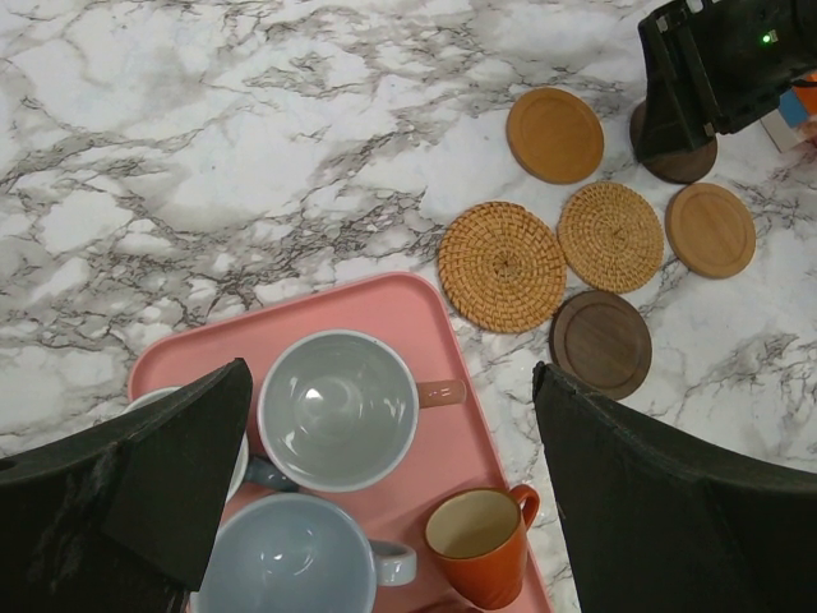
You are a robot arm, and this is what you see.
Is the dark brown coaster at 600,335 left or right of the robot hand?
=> Pretty sure it's right.
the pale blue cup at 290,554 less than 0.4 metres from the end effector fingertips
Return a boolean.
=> true
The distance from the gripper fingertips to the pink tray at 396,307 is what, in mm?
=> About 226 millimetres from the pink tray at 396,307.
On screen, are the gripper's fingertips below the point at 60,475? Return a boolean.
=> False.
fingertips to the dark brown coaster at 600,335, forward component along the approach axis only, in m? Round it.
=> 0.16 metres or so.
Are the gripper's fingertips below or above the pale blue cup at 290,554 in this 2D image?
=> The gripper's fingertips appear above the pale blue cup at 290,554 in the 2D image.
